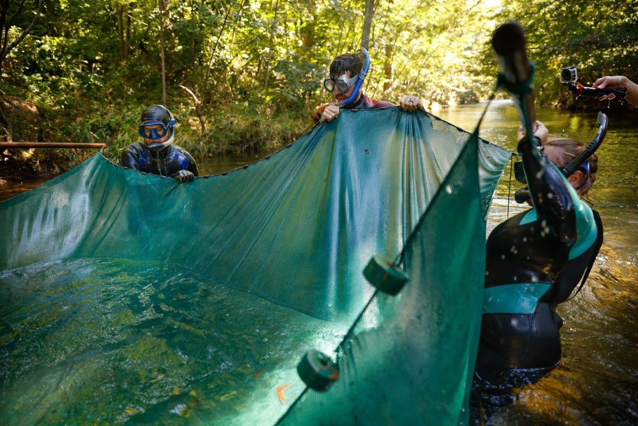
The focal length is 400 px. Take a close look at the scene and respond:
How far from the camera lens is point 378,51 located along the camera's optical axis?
15.8m

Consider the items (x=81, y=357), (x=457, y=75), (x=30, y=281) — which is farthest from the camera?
(x=457, y=75)

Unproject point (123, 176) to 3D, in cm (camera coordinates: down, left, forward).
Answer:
(-32, 172, 356)

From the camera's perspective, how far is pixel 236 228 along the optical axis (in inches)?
116

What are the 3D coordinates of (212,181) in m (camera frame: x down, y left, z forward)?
(-0.25, 0.83, 3.16)

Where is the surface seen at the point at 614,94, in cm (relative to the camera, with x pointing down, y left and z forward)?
(-64, -160, 219)

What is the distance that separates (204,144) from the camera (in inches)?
410

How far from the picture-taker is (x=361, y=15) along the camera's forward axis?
12.8 m

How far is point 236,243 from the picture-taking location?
115 inches

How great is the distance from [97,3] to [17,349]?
392 inches

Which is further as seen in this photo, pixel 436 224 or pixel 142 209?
pixel 142 209

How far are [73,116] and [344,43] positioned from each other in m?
9.33

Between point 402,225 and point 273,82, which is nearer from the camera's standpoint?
point 402,225

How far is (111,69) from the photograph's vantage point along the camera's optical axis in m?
11.5

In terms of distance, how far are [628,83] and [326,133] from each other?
68.1 inches

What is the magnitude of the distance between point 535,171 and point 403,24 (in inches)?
684

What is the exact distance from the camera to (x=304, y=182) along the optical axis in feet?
8.78

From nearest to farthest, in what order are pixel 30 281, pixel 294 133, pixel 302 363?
1. pixel 302 363
2. pixel 30 281
3. pixel 294 133

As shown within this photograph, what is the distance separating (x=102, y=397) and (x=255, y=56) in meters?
12.8

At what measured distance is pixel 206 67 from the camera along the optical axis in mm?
12516

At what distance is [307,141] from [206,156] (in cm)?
826

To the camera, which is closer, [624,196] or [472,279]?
[472,279]

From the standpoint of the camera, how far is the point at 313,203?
2.63 m
